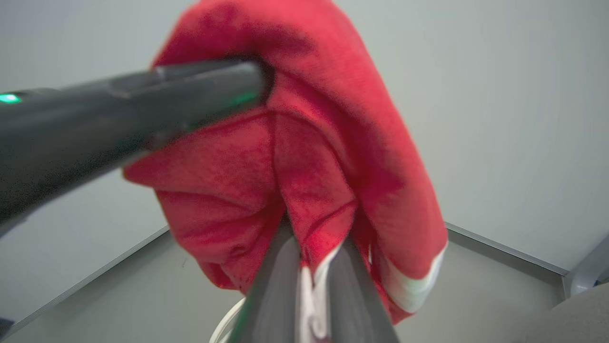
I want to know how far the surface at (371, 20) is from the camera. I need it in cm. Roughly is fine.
I'd estimate 51 cm.
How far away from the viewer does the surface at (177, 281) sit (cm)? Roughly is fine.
Somewhere near 59 cm.
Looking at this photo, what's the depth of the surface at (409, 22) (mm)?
477 mm from the camera.
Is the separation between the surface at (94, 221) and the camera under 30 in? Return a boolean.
True
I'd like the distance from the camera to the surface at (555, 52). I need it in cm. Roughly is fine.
I'd say 37 cm.
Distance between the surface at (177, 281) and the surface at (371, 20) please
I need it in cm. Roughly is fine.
Roughly 79 cm.
